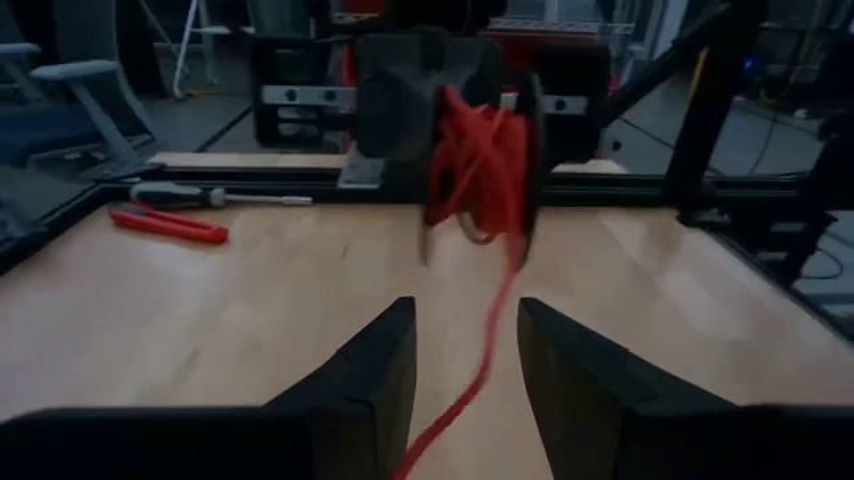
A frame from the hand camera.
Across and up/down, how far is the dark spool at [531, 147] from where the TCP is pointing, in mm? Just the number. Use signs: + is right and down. (+19, -39)
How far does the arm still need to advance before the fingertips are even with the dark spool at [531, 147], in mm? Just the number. 30
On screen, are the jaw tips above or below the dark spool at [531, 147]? below
